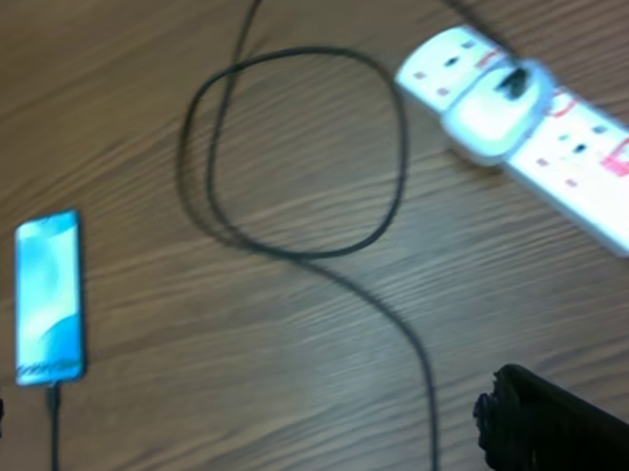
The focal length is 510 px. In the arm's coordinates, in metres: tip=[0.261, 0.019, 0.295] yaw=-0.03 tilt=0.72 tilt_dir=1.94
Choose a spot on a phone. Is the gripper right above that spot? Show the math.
Phone: at (52, 362)
Going straight down, the gripper lands at: (381, 340)
Offset right in the image ≈ -0.293 m
Offset up in the image ≈ -0.026 m
Image right, in the arm's axes = (cos(yaw), sin(yaw)) = (cos(-0.03), sin(-0.03)) = (1.000, -0.030)
Image up, in the arm's axes = (-sin(yaw), cos(yaw)) = (0.030, 1.000)
Move = offset right × image right + offset up × image up = -0.293 × (1.000, -0.030) + (-0.026) × (0.030, 1.000) = (-0.294, -0.017) m
Goal = tip + move = (0.261, 0.019) + (-0.294, -0.017) = (-0.033, 0.002) m
Distance to move = √((-0.294)² + (-0.017)²) = 0.294 m
Lined up (within 0.02 m)? 0.294 ≥ 0.02, so no
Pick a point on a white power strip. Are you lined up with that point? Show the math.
White power strip: at (615, 182)
Going straight down, the gripper lands at: (381, 340)
Offset right in the image ≈ 0.155 m
Offset up in the image ≈ 0.102 m
Image right, in the arm's axes = (cos(yaw), sin(yaw)) = (cos(-0.03), sin(-0.03)) = (1.000, -0.030)
Image up, in the arm's axes = (-sin(yaw), cos(yaw)) = (0.030, 1.000)
Move = offset right × image right + offset up × image up = 0.155 × (1.000, -0.030) + 0.102 × (0.030, 1.000) = (0.158, 0.097) m
Goal = tip + move = (0.261, 0.019) + (0.158, 0.097) = (0.419, 0.116) m
Distance to move = √(0.158² + 0.097²) = 0.185 m
Lined up (within 0.02 m)? 0.185 ≥ 0.02, so no
